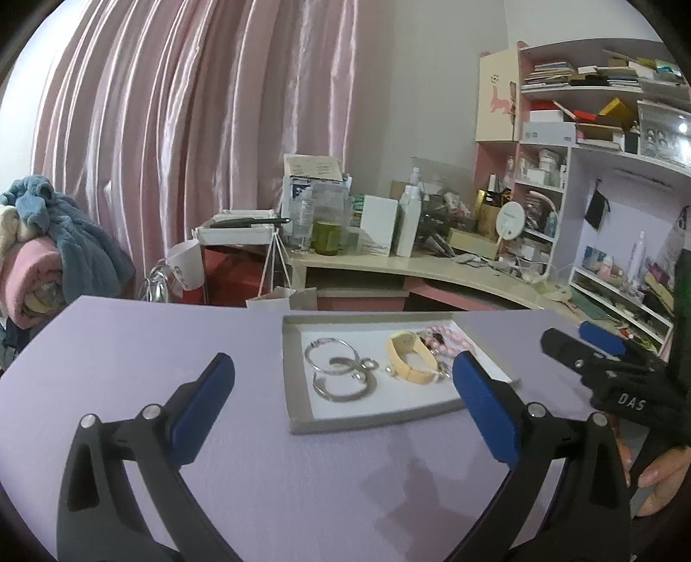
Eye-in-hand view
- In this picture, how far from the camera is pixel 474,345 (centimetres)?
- 38cm
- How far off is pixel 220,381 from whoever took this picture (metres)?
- 0.09m
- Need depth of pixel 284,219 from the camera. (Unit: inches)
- 27in
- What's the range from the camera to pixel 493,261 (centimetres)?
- 96cm
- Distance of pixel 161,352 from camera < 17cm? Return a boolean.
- False
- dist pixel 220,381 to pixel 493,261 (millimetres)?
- 1093mm
